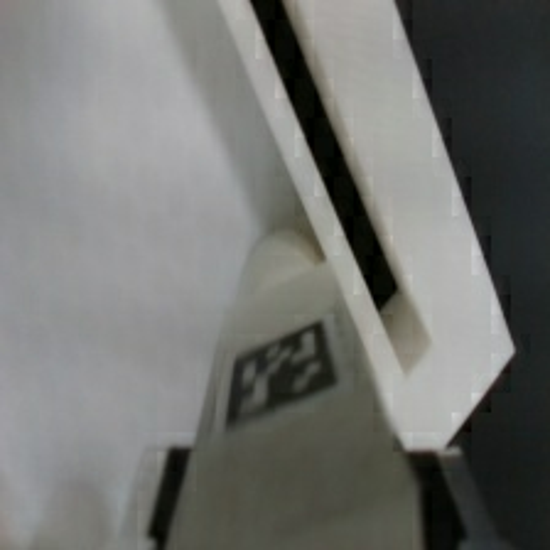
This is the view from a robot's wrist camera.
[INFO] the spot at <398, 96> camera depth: 104 millimeters
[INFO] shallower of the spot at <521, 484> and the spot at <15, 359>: the spot at <15, 359>
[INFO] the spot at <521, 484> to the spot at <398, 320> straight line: 85 millimeters
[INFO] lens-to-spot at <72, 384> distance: 138 millimeters
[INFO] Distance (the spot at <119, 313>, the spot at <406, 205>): 97 millimeters
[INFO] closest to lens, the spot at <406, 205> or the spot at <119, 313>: the spot at <406, 205>
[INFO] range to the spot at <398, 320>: 121 millimeters
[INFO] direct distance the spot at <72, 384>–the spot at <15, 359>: 19 millimeters
